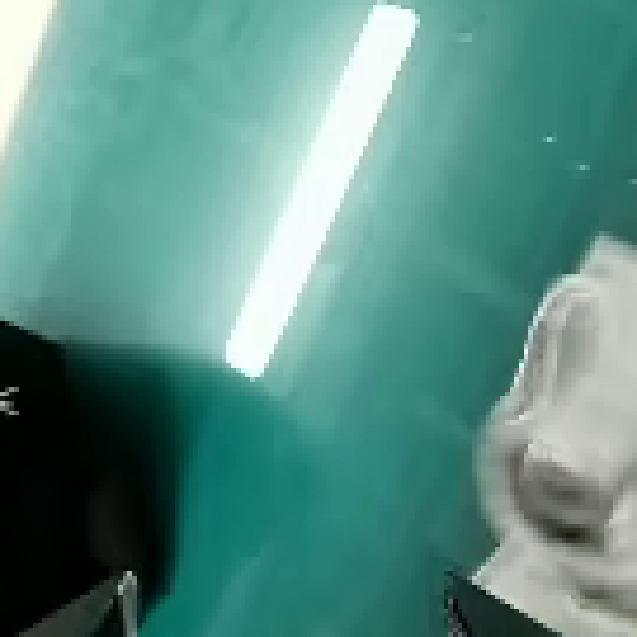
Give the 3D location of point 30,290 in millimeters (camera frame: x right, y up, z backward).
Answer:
(-136, 14, -506)

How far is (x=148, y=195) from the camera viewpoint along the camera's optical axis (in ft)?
1.457

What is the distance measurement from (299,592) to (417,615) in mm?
52

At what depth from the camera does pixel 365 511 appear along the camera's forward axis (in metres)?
0.332

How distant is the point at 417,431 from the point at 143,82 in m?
0.215

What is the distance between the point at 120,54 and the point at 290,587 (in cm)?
24.8

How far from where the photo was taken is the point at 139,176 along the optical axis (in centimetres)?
45.0

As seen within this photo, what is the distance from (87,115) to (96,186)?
1.43 inches

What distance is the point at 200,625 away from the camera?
38.5 cm

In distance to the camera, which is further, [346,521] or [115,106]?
[115,106]

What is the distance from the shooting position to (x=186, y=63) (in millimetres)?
437

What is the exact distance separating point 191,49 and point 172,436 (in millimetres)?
153

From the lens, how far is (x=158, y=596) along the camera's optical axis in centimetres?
40.6

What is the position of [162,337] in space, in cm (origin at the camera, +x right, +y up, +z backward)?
(-6.1, -0.7, -42.4)

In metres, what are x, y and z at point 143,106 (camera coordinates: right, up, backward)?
(-0.073, 0.088, -0.455)

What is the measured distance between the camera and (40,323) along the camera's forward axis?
0.494 meters

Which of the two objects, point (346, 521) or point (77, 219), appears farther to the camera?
point (77, 219)

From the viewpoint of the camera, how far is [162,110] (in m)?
0.444

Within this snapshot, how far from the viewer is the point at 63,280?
1.590 ft

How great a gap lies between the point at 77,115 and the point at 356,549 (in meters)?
0.259
